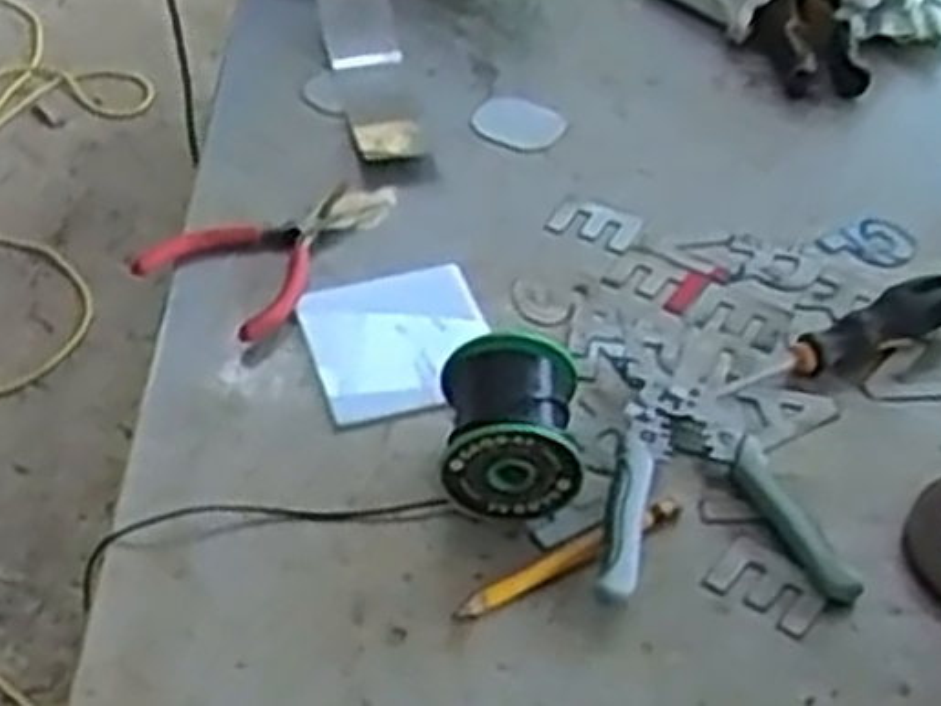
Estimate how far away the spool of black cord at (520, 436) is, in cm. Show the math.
Opposite edges: (510, 332), (510, 519)
Physical size ≈ 9.6 cm
Size in pixels = 519 - 332 = 187 px
Focal length ≈ 1450 px
Depth = focal length * physical size / size in pixels = 1450 * 9.6 / 187 = 74.4 cm
